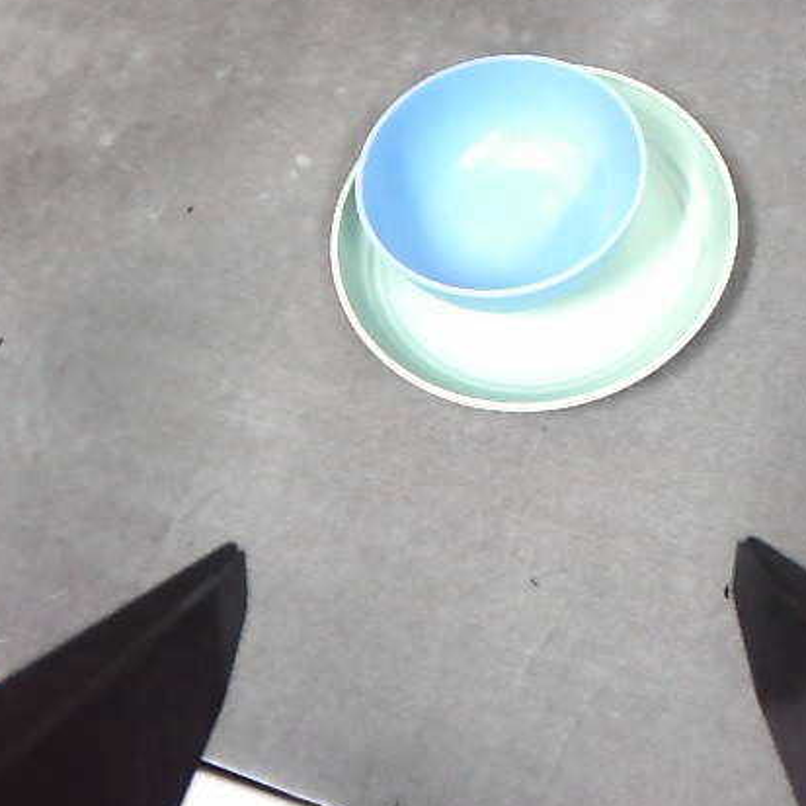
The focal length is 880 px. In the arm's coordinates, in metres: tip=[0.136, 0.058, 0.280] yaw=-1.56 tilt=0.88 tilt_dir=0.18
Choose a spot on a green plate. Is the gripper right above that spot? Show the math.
Green plate: pixel (572, 350)
Going straight down, the gripper lands at: (613, 741)
Offset right in the picture: about -0.009 m
Offset up in the picture: about 0.171 m
Picture right, in the arm's axes = (cos(yaw), sin(yaw)) = (cos(-1.56), sin(-1.56)) = (0.011, -1.000)
Picture up, in the arm's axes = (-sin(yaw), cos(yaw)) = (1.000, 0.011)
Move = offset right * picture right + offset up * picture up = -0.009 * (0.011, -1.000) + 0.171 * (1.000, 0.011) = (0.171, 0.011) m
Goal = tip + move = (0.136, 0.058) + (0.171, 0.011) = (0.307, 0.069) m
Distance to move = sqrt(0.171^2 + 0.011^2) = 0.171 m
Lined up (within 0.02 m)? 0.171 >= 0.02, so no
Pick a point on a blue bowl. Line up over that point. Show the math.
Blue bowl: pixel (502, 170)
Going straight down, the gripper lands at: (613, 741)
Offset right in the picture: about -0.044 m
Offset up in the picture: about 0.283 m
Picture right, in the arm's axes = (cos(yaw), sin(yaw)) = (cos(-1.56), sin(-1.56)) = (0.011, -1.000)
Picture up, in the arm's axes = (-sin(yaw), cos(yaw)) = (1.000, 0.011)
Move = offset right * picture right + offset up * picture up = -0.044 * (0.011, -1.000) + 0.283 * (1.000, 0.011) = (0.283, 0.047) m
Goal = tip + move = (0.136, 0.058) + (0.283, 0.047) = (0.419, 0.105) m
Distance to move = sqrt(0.283^2 + 0.047^2) = 0.287 m
Lined up to begin with (within 0.02 m)? 0.287 >= 0.02, so no
